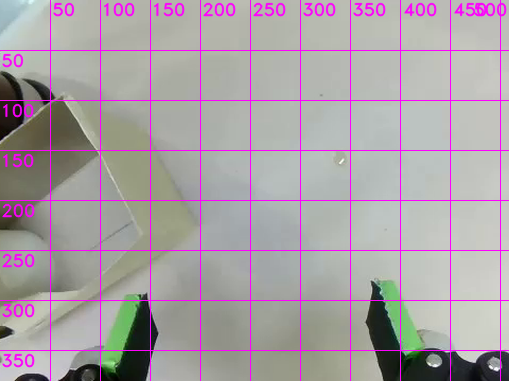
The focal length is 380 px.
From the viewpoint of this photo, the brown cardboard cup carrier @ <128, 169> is nineteen centimetres away.
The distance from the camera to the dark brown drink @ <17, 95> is twenty-one centimetres.
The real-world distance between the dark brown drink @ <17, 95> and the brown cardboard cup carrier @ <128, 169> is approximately ten centimetres.
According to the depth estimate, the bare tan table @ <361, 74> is twenty-four centimetres from the camera.
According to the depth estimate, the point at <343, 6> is twenty-four centimetres from the camera.
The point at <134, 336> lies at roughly twelve centimetres from the camera.
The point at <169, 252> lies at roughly twenty-five centimetres from the camera.
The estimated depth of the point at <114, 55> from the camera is twenty-seven centimetres.
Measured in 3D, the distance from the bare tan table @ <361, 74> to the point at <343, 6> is five centimetres.
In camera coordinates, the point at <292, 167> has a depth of twenty-four centimetres.
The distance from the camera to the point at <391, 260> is twenty-three centimetres.
